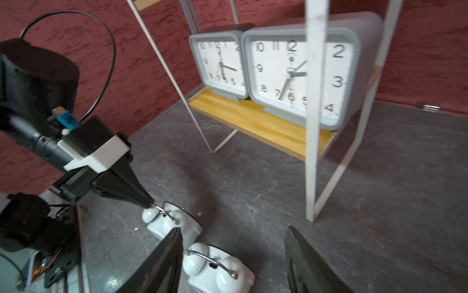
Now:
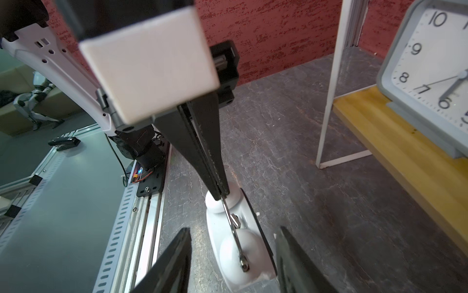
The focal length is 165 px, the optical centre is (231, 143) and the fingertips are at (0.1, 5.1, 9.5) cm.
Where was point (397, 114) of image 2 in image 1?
[218, 94]
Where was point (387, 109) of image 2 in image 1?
[215, 94]
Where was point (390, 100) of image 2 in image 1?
[212, 89]
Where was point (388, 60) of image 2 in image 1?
[200, 70]
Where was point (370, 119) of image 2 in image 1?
[213, 104]
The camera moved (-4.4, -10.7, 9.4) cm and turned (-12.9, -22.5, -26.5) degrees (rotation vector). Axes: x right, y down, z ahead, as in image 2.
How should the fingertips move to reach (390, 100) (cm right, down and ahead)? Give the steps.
Same point in image 1: (212, 89)
Lens distortion: small
Without the rotation = (212, 89) rotated by (12.9, 22.5, 26.5) degrees = (319, 52)
Shift in x = 319 - 390 = -71 px
Pixels from centre = 319 - 231 = 88 px
Depth = (focal length · move right - pixels from centre · move ahead) / shift = (165 · (-4.4) - 88 · 9.4) / (-71) = (-726 - 827.2) / (-71) = -1553.2 / (-71) = 21.9 cm
Right of the camera ≈ 21.3 cm
Down from the camera ≈ -5.3 cm
From the fingertips = (right, down, depth) - fingertips = (21.3, -5.3, 21.9) - (0.1, 5.1, 9.5) = (21.2, -10.4, 12.4) cm
Would closing now pinch that exact spot? no
